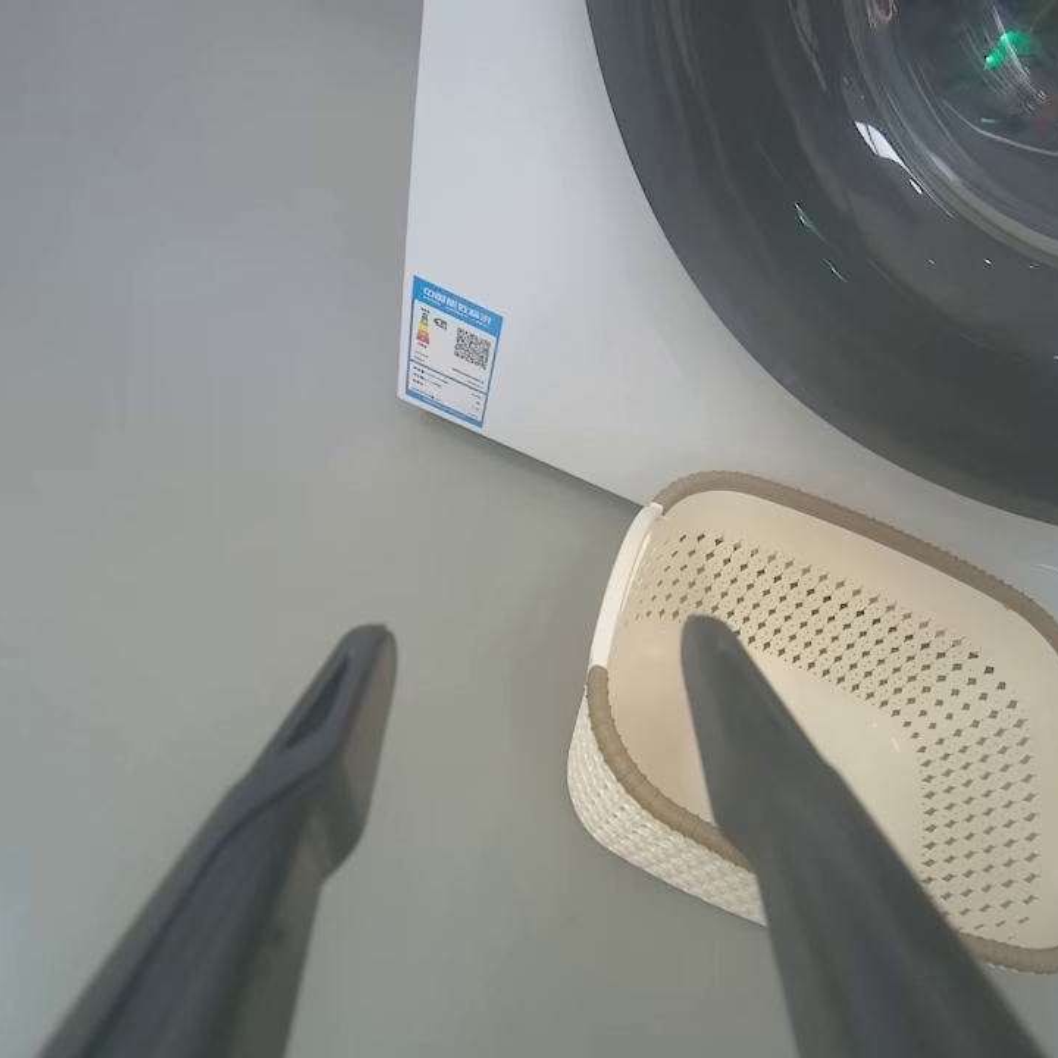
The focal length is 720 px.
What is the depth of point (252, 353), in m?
0.558
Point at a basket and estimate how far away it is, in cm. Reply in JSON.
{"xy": [898, 588], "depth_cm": 43.9}
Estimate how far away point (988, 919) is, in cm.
37.4
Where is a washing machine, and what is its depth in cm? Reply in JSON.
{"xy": [560, 221], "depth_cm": 39.2}
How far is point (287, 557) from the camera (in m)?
0.465
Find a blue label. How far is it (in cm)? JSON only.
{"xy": [453, 350], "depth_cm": 48.9}
